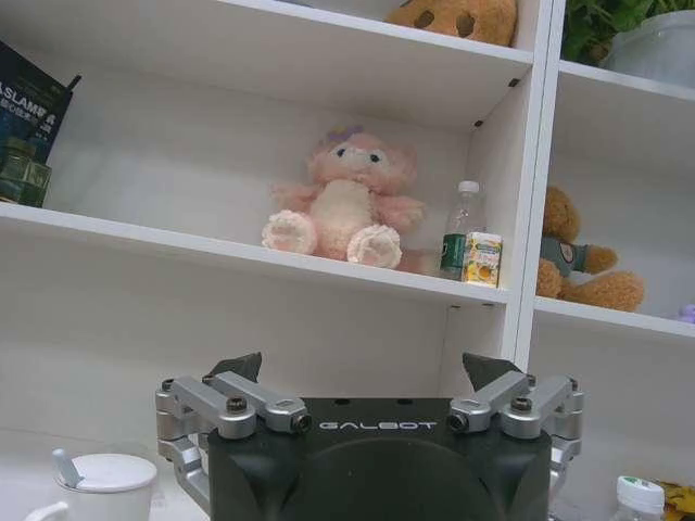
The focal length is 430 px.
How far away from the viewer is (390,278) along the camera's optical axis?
0.535 m

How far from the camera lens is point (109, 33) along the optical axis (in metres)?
0.678

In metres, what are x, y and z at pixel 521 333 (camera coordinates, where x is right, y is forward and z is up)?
(0.230, 0.542, -0.091)

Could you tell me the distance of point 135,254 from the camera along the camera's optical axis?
73.8cm

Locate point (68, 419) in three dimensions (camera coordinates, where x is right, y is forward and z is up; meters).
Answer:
(-0.458, 0.701, -0.263)

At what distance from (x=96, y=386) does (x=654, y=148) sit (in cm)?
105.9

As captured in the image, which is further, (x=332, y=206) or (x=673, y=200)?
(x=673, y=200)

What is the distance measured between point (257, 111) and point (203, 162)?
5.49 inches

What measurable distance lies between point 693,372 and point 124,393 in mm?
1043

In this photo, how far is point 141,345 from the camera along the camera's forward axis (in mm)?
724

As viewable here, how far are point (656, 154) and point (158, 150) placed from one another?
912 mm

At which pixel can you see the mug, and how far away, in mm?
(92, 486), 355 mm

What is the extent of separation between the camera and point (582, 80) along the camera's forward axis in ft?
1.973

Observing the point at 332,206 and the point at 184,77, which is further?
the point at 184,77

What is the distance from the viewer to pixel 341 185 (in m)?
0.670

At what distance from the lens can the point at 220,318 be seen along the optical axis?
739 mm

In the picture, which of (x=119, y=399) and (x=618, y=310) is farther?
(x=119, y=399)

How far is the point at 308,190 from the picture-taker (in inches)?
27.14
